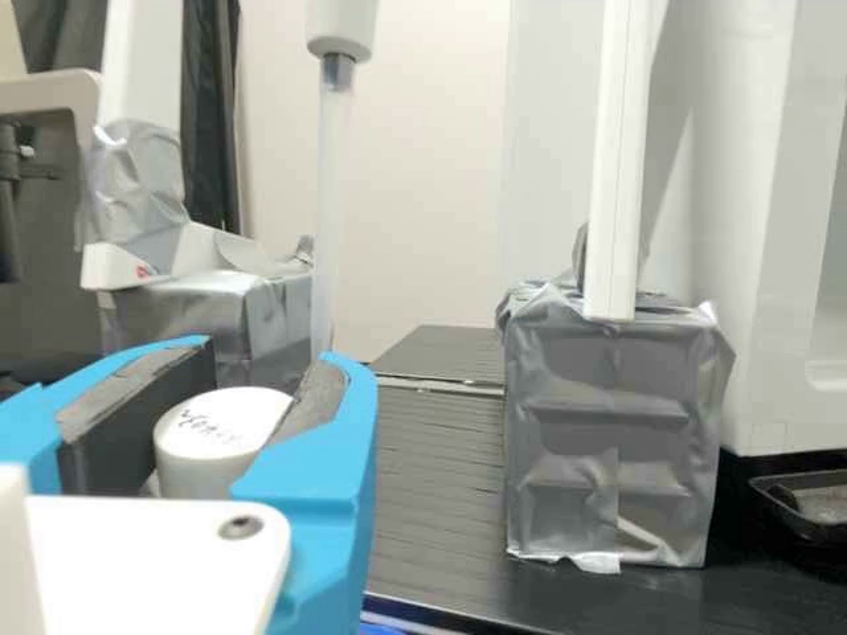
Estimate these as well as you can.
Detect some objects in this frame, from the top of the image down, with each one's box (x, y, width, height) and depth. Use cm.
white machine: [503, 0, 344, 456], 28.9 cm
white machine: [0, 0, 99, 283], 35.9 cm
clear plastic tube: [311, 54, 44, 307], 27.6 cm
silver tape-wrapped block: [98, 258, 213, 134], 31.6 cm
silver tape-wrapped block: [496, 280, 239, 286], 24.7 cm
black plastic tray: [749, 470, 98, 75], 25.0 cm

